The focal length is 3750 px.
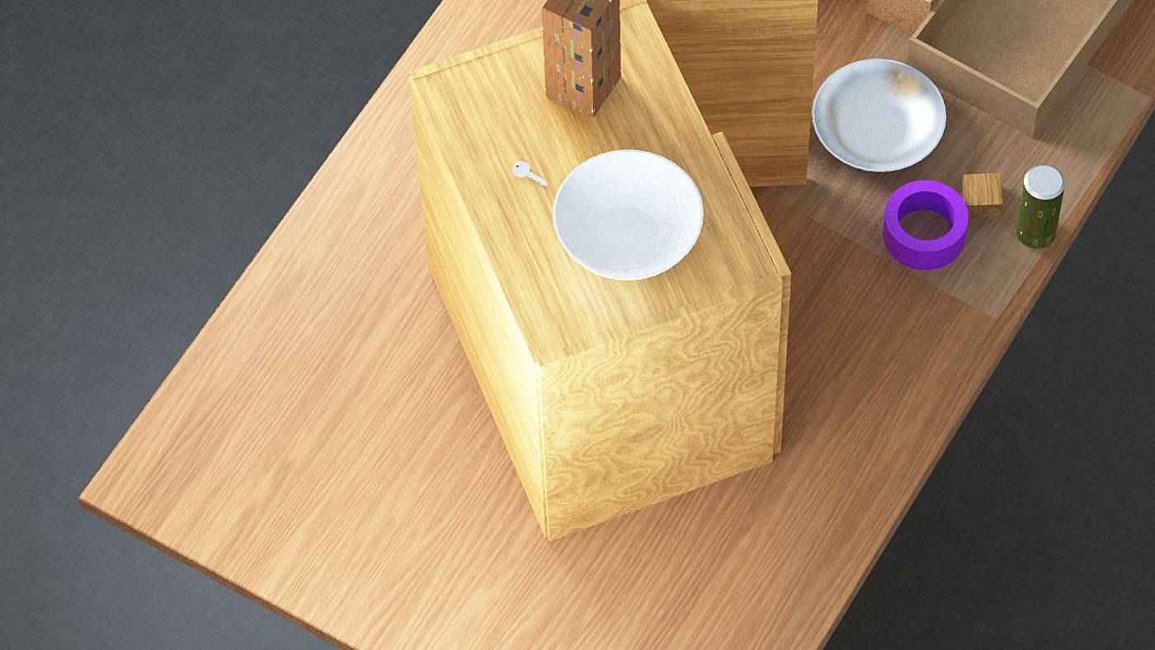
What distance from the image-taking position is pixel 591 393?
4476 millimetres

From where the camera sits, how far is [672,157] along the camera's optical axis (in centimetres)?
450.7

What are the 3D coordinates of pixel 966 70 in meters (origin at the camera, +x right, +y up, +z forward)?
(0.521, 0.341, 5.021)

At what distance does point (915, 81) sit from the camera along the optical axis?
5067 mm

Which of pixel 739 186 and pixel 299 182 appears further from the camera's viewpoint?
pixel 299 182

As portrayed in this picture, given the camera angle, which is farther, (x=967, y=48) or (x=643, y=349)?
(x=967, y=48)

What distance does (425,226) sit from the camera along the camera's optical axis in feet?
15.99

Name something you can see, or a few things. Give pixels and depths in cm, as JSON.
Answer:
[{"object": "box", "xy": [582, 51], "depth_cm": 442.1}]

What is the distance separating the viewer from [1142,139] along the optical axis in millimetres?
6008

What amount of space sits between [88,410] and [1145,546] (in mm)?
1632

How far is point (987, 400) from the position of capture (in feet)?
18.97

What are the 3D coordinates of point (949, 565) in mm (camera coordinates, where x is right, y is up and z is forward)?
(561, -362, 5644)

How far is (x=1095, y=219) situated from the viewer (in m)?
5.94

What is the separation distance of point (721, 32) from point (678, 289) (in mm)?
432

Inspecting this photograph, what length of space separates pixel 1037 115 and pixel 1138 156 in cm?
102.6

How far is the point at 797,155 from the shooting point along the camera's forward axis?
4956mm

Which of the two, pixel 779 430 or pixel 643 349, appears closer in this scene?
pixel 643 349

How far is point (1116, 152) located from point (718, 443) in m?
0.74
